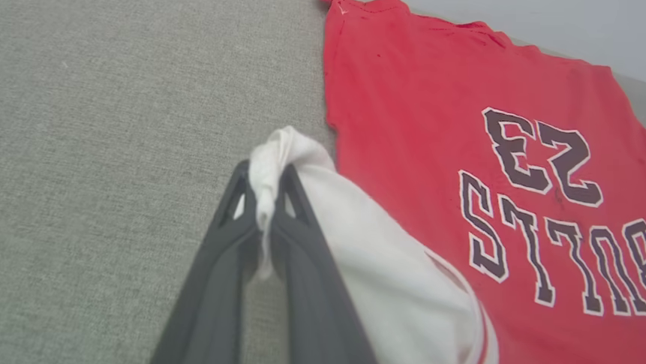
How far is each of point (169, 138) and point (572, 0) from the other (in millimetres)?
711

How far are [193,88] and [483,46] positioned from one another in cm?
31.3

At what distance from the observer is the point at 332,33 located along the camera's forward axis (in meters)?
0.313

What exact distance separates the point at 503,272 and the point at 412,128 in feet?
0.357

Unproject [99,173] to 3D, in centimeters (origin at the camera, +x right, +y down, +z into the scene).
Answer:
(-11.9, -0.4, 18.2)

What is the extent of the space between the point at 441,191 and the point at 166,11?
0.254 m

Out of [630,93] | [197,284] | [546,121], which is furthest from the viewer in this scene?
[630,93]

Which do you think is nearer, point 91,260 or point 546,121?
point 91,260

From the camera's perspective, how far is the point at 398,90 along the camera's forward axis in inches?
11.73

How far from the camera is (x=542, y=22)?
0.652m

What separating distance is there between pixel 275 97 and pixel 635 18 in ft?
2.378

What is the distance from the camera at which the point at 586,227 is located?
0.898 feet

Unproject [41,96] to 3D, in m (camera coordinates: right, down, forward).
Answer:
(-0.170, -0.051, 0.197)

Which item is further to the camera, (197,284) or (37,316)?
(37,316)

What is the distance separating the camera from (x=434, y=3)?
626 mm

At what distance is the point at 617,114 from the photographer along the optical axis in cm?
38.5

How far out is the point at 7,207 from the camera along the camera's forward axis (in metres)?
0.159

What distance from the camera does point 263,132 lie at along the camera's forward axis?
0.231 metres

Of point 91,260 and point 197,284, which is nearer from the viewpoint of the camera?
point 197,284

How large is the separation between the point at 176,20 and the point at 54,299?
22.2cm

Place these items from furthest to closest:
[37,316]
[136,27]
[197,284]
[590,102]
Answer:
[590,102] > [136,27] > [37,316] > [197,284]

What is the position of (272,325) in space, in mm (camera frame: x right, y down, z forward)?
(-24, 66, 176)

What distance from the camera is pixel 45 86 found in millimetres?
201
